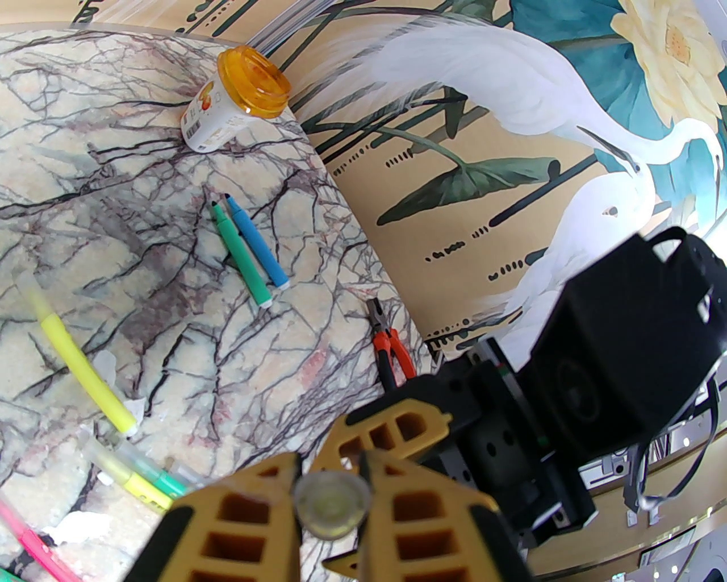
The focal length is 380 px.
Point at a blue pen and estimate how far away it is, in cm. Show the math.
Location: (255, 241)
Opposite edges: (227, 198), (285, 287)
Span in pixels = sqrt((285 - 227)^2 + (287 - 198)^2) = 106 px
Physical span ≈ 11.5 cm
Depth = focal length * physical span / span in pixels = 380 * 11.5 / 106 = 41.2 cm
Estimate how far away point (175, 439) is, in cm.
24.9
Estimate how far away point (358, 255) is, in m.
0.609
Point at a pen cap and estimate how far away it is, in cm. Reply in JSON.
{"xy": [333, 507], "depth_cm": 6.2}
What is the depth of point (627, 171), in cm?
49.1
